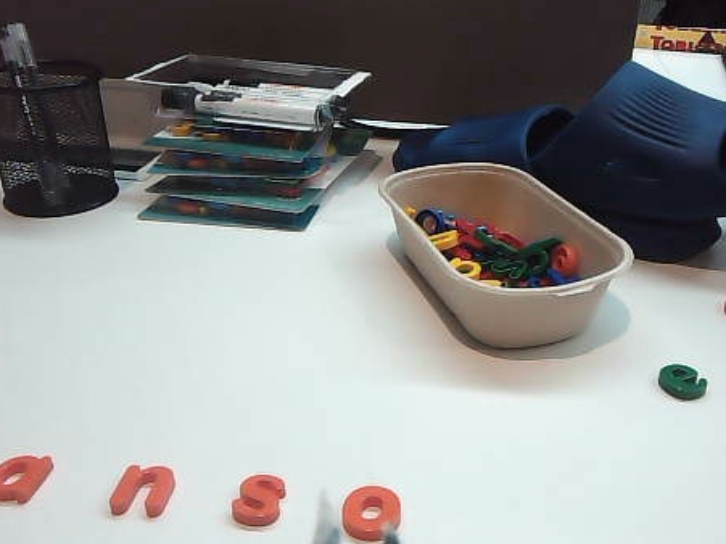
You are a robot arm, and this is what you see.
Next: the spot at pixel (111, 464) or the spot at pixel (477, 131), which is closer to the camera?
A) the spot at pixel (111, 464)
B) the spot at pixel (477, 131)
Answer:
A
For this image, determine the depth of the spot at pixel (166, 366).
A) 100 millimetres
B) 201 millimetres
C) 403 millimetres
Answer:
C
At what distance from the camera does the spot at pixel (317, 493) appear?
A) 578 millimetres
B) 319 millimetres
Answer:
B
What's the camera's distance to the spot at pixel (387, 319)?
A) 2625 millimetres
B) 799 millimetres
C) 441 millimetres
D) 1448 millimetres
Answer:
C
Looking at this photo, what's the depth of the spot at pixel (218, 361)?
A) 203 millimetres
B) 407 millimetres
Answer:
B
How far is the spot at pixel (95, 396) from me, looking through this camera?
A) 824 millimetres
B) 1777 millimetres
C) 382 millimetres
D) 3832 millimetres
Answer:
C
